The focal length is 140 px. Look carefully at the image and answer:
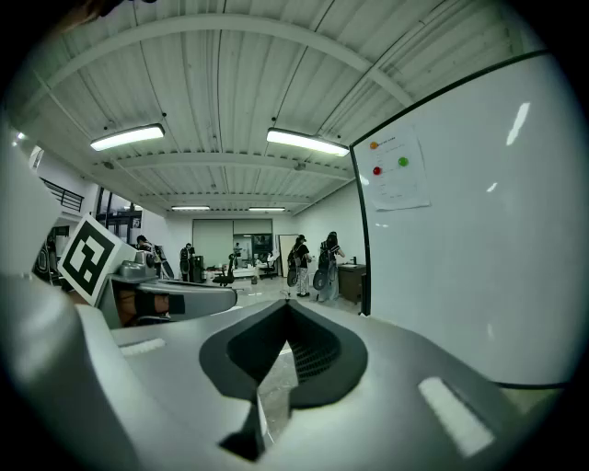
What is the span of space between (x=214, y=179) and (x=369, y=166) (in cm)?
336.0

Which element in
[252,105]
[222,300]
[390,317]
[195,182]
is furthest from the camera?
[195,182]

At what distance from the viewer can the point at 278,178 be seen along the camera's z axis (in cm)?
322.5

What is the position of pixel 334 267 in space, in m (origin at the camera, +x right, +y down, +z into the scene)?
(0.942, 0.767, 2.975)

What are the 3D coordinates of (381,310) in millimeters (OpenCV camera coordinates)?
(352, 307, 452)

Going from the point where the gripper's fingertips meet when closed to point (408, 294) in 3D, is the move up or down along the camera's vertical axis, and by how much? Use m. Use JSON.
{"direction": "down", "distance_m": 0.157}

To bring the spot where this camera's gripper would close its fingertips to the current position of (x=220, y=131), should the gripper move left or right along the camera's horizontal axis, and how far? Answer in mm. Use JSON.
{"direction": "left", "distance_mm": 1012}

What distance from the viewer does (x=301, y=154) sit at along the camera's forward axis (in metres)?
2.375

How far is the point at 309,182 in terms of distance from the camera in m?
3.599

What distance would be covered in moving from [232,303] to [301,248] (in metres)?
3.190

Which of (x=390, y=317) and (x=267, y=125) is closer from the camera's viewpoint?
(x=390, y=317)

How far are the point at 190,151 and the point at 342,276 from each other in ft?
12.969

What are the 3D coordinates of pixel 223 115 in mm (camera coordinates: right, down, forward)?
(-871, -1486, 1338)

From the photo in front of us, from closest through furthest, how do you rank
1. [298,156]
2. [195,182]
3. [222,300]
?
[222,300], [298,156], [195,182]

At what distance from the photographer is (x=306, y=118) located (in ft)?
5.082

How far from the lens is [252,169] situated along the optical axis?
2.736 metres

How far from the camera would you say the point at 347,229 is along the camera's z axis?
352.0 centimetres

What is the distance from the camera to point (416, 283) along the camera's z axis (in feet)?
1.135

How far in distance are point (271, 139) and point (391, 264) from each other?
5.796 ft

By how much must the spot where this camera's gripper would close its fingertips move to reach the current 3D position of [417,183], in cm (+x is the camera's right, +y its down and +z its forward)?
(40.7, -21.1, 23.6)

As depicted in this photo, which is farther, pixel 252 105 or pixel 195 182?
pixel 195 182

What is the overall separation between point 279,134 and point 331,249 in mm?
2334

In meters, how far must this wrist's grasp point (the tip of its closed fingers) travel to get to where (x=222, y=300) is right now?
0.070

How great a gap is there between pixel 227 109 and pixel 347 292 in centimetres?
388.5

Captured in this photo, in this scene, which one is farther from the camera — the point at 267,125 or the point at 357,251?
the point at 357,251

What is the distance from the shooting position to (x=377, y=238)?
481 mm

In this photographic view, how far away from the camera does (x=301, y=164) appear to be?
2.165 m
